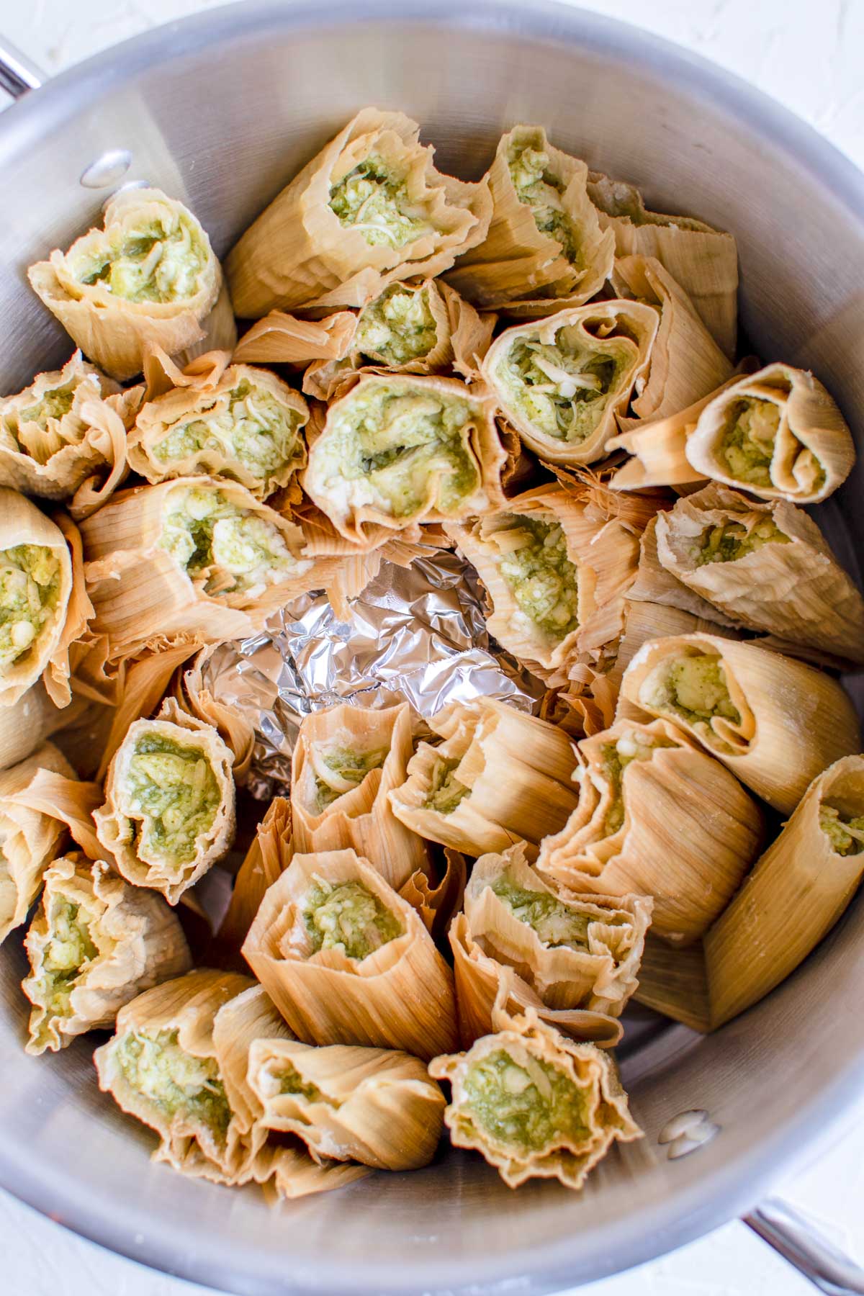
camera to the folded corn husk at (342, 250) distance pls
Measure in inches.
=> About 14.8 in
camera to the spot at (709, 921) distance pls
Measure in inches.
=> About 15.4 in
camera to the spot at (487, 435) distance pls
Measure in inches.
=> About 15.4 in
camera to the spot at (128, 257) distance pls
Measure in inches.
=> About 15.0 in
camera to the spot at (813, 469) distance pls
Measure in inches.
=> About 14.2 in
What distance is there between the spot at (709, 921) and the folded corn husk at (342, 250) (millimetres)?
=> About 210 mm
